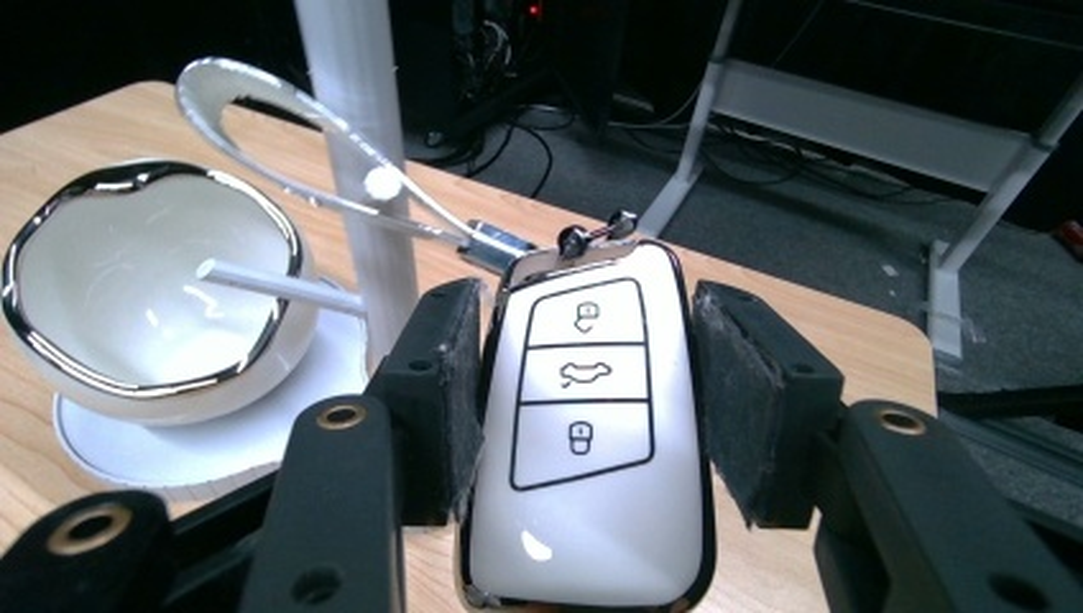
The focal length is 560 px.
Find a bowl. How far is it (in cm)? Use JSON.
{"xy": [164, 348], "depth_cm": 30.6}
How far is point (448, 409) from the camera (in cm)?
7.5
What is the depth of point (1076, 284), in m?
1.468
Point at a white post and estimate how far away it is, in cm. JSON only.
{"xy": [381, 269], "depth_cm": 17.4}
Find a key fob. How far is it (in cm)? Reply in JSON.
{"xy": [588, 524], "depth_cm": 8.1}
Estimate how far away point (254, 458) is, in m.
0.286
